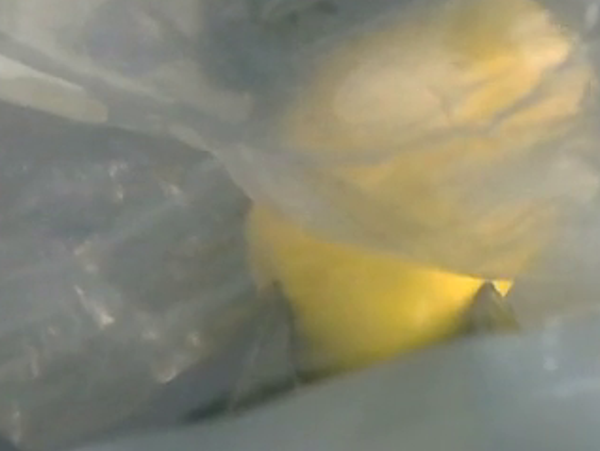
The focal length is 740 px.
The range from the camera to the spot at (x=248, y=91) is 18.5 centimeters.
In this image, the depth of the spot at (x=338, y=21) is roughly 17.1 centimeters.
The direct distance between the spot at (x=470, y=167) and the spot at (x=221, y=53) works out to 7.9 centimeters.
